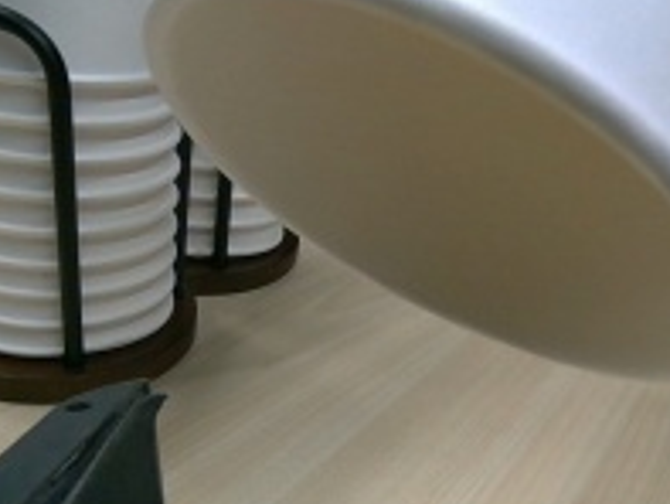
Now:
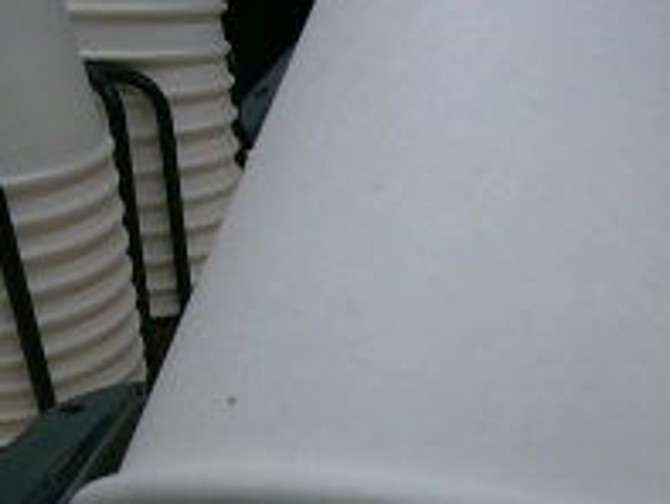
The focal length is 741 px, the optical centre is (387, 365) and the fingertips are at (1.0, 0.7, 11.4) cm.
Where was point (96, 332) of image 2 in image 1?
[133, 253]
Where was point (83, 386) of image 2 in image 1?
[111, 307]
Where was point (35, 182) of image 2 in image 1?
[102, 85]
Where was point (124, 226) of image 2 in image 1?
[177, 157]
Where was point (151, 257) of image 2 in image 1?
[194, 220]
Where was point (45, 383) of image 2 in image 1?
[75, 295]
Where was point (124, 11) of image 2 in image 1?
out of view
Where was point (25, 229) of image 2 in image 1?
[83, 132]
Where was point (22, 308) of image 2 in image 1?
[65, 213]
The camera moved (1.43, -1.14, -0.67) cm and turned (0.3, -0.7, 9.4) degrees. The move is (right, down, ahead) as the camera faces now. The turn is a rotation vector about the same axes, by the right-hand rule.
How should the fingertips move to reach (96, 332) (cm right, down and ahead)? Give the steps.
In image 1: (133, 253)
Lens distortion: small
Corrected for the turn = (133, 253) rotated by (-0.3, 0.7, -9.4) degrees = (129, 299)
Shift in x = 129 - 96 = 33 px
Pixels from centre = 129 - 387 = -258 px
Depth = (focal length · move right - pixels from centre · move ahead) / shift = (741 · 1.43 - (-258) · (-0.67)) / 33 = (1059.63 - 172.86) / 33 = 886.77 / 33 = 26.9 cm
Right of the camera = (x - centre x) · depth / focal length = (96 - 387) · 26.9 / 741 = -10.6 cm
Down from the camera = (y - centre y) · depth / focal length = (332 - 365) · 26.9 / 741 = -1.2 cm
Offset = (right, down, depth) - fingertips = (-10.6, -1.2, 26.9) - (1.0, 0.7, 11.4) = (-11.6, -1.9, 15.5) cm
Between the fingers? no
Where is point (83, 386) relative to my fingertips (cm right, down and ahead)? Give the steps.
In image 1: (111, 307)
Lens distortion: small
Corrected for the turn = (111, 307) rotated by (-0.3, 0.7, -9.4) degrees = (116, 356)
Shift in x = 116 - 83 = 33 px
Pixels from centre = 116 - 387 = -271 px
Depth = (focal length · move right - pixels from centre · move ahead) / shift = (741 · 1.43 - (-271) · (-0.67)) / 33 = (1059.63 - 181.57) / 33 = 878.06 / 33 = 26.6 cm
Right of the camera = (x - centre x) · depth / focal length = (83 - 387) · 26.6 / 741 = -10.9 cm
Down from the camera = (y - centre y) · depth / focal length = (386 - 365) · 26.6 / 741 = 0.8 cm
Offset = (right, down, depth) - fingertips = (-10.9, 0.8, 26.6) - (1.0, 0.7, 11.4) = (-11.9, 0.1, 15.2) cm
Between the fingers? no
